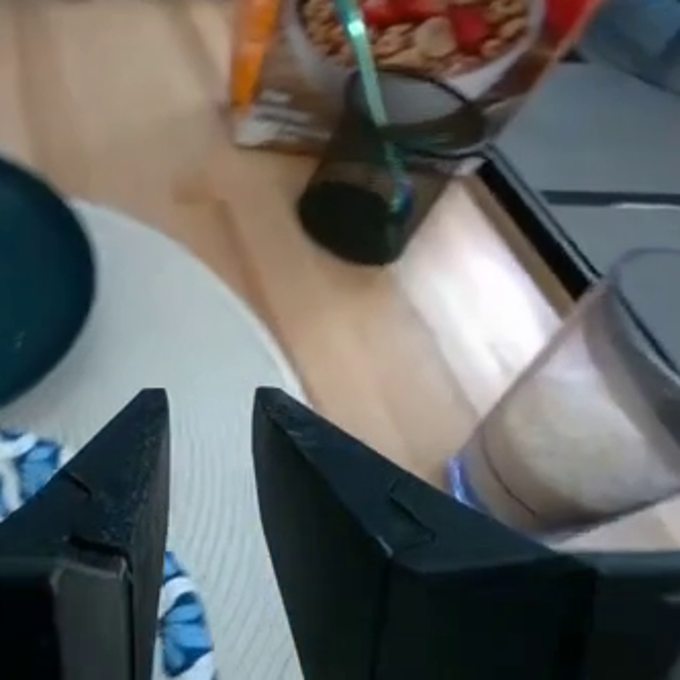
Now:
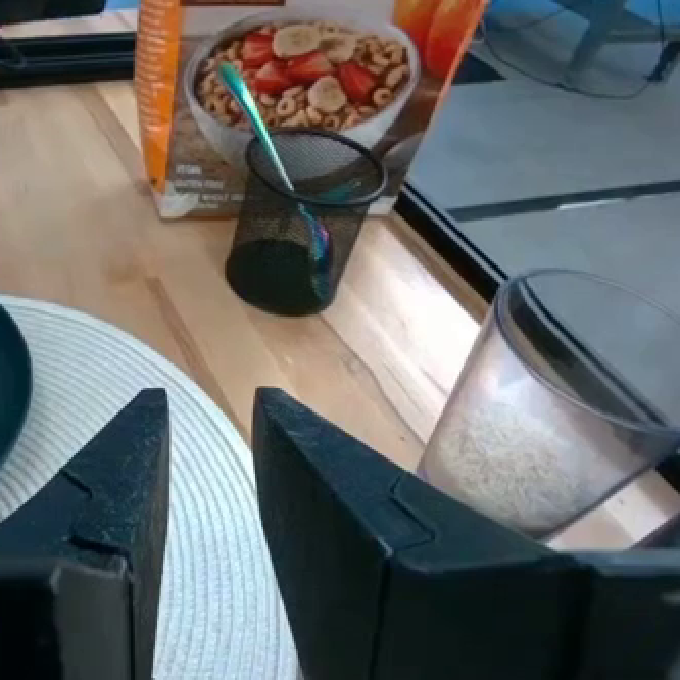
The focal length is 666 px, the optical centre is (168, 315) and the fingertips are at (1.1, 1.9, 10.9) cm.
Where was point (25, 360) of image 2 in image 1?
[90, 264]
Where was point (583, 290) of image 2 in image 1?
out of view
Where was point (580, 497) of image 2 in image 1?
[644, 489]
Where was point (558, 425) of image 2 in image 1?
[631, 415]
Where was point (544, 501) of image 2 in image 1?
[609, 485]
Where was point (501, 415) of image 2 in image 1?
[574, 395]
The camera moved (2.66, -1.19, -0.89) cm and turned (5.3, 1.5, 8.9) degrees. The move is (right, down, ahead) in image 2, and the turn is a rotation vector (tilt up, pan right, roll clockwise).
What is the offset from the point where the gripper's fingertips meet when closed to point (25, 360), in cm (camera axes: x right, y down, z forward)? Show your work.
In image 1: (90, 264)
Lens distortion: small
With the camera's turn undone = (90, 264) rotated by (-5.3, -1.5, -8.9) degrees = (70, 339)
Parallax in x = 70 - 25 = 45 px
Pixels from centre = 70 - 168 = -98 px
Depth = (focal length * move right - pixels from centre * move ahead) / parallax = (666 * 2.66 - (-98) * (-0.89)) / 45 = (1771.56 - 87.22) / 45 = 1684.34 / 45 = 37.4 cm
Right of the camera = (x - centre x) * depth / focal length = (25 - 168) * 37.4 / 666 = -8.0 cm
Down from the camera = (y - centre y) * depth / focal length = (360 - 315) * 37.4 / 666 = 2.5 cm
From the fingertips = (right, down, depth) - fingertips = (-8.0, 2.5, 37.4) - (1.1, 1.9, 10.9) = (-9.1, 0.6, 26.5) cm
If I closed now, would that point be between the fingertips? no
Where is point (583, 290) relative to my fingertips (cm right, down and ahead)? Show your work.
In image 1: out of view, so can't triangulate
Depth ~ 27.7 cm
Right of the camera = (x - centre x) * depth / focal length = (583 - 168) * 27.7 / 666 = 17.3 cm
Down from the camera = (y - centre y) * depth / focal length = (290 - 315) * 27.7 / 666 = -1.0 cm
From the fingertips = (right, down, depth) - fingertips = (17.3, -1.0, 27.7) - (1.1, 1.9, 10.9) = (16.2, -2.9, 16.8) cm
If I closed now, would that point be between the fingertips? no
